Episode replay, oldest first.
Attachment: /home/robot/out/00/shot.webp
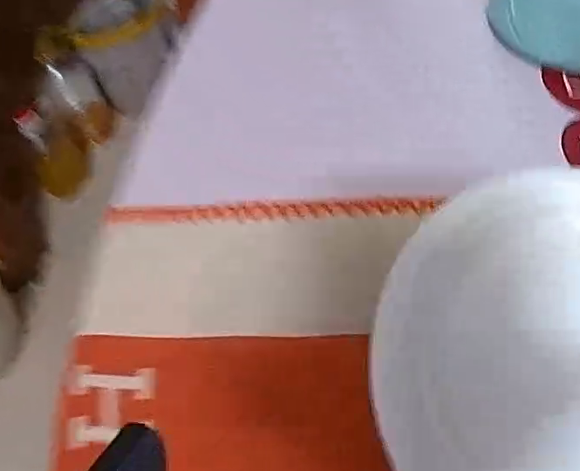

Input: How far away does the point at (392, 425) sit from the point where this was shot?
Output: 0.222m
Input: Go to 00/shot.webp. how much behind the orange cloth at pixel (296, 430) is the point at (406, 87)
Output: 0.106m
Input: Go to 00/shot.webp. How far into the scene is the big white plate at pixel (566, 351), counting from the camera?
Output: 0.238m
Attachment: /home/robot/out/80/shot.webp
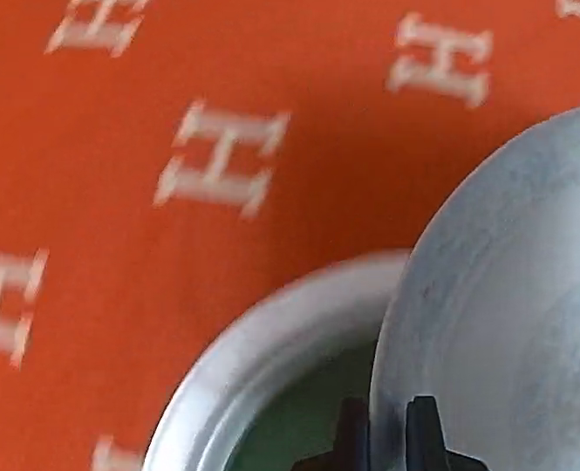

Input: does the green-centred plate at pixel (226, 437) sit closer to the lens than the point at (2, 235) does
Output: yes
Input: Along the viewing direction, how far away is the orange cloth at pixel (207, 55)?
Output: 0.244m
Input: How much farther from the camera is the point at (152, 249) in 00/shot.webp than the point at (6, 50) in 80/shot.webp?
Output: 0.055m
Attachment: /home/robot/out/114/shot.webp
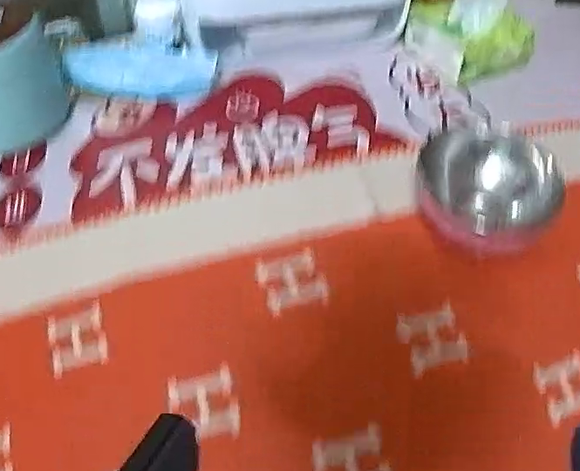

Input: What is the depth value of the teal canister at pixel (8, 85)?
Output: 0.458m
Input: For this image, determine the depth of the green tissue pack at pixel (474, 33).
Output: 0.552m
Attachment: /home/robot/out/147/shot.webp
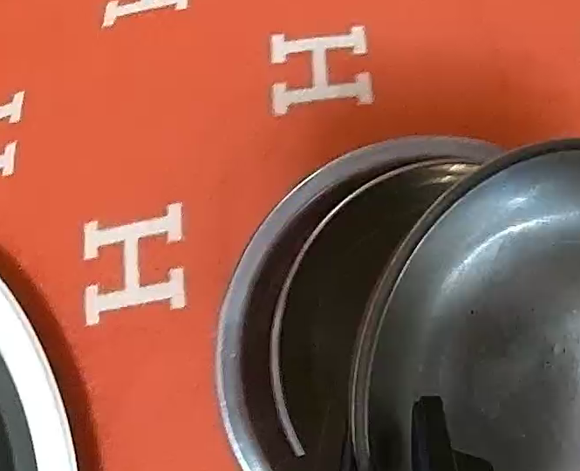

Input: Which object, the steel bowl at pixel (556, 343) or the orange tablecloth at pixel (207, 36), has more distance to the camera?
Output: the orange tablecloth
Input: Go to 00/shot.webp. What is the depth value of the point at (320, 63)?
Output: 0.365m
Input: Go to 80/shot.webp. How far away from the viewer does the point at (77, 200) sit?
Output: 0.224m
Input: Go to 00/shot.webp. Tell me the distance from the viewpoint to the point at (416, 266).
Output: 0.268m
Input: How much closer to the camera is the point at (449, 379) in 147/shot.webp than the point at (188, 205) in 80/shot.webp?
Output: 0.108m
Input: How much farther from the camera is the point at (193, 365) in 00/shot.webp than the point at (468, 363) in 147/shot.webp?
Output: 0.142m
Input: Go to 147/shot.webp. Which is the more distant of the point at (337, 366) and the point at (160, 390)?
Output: the point at (160, 390)
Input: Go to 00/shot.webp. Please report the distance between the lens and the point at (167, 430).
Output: 0.245m
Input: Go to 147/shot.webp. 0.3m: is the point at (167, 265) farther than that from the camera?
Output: no
